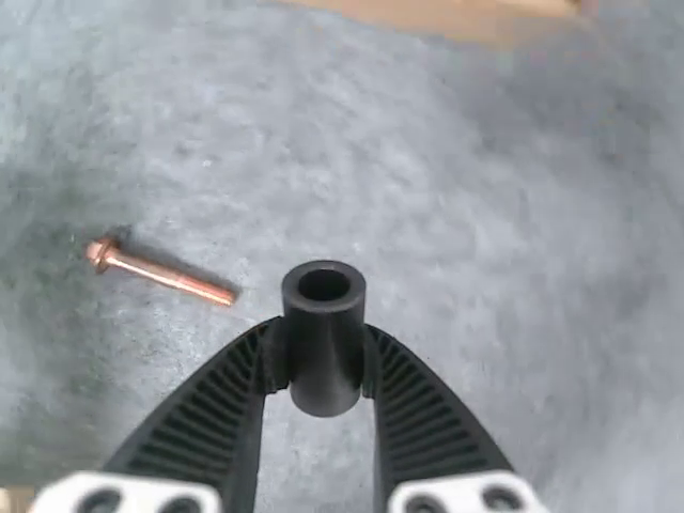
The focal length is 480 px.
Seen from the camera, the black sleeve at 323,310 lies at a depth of 10.9 cm.
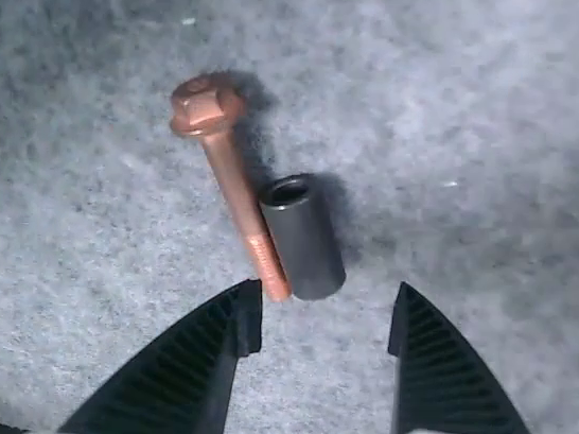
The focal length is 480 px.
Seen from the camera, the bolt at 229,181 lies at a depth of 13.0 cm.
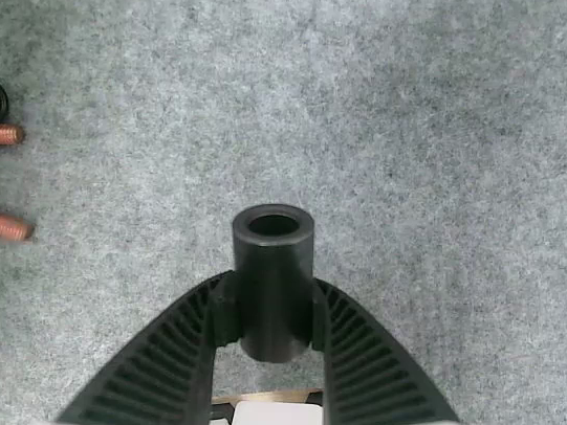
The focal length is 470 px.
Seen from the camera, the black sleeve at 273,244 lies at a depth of 11.1 cm.
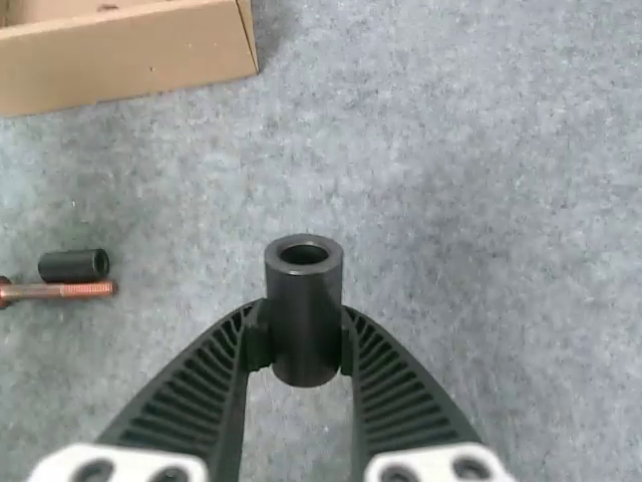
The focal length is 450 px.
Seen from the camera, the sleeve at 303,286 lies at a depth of 11.2 cm.
